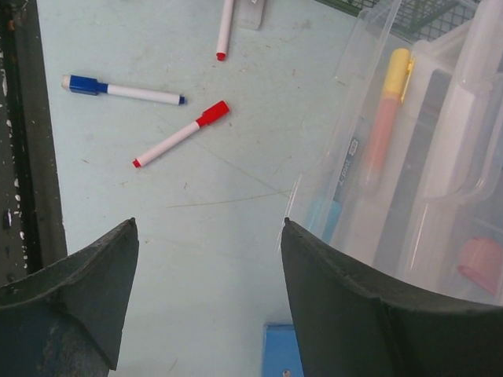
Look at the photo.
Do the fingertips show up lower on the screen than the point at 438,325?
nope
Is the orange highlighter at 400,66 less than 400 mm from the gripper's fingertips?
yep
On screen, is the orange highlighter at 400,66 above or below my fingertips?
above
